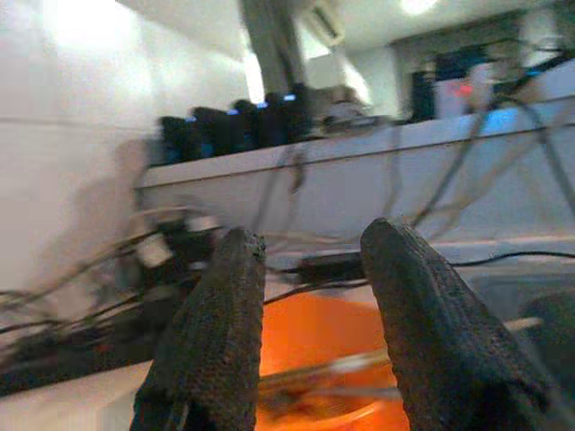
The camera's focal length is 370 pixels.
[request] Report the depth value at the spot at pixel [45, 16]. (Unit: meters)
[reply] 0.64 m
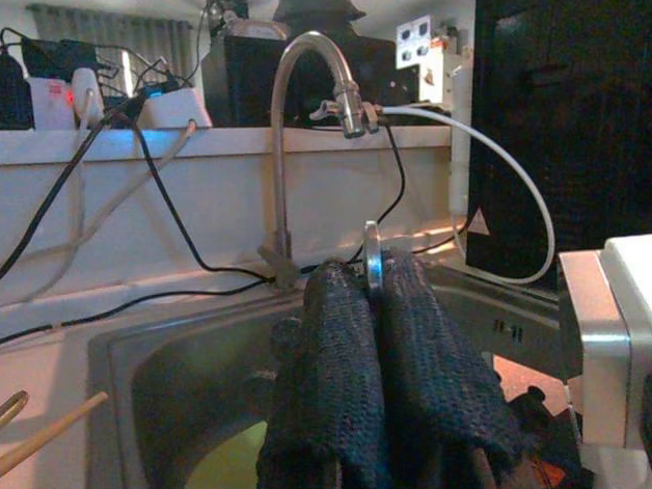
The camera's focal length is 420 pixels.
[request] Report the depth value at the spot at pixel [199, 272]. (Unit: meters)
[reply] 0.60 m
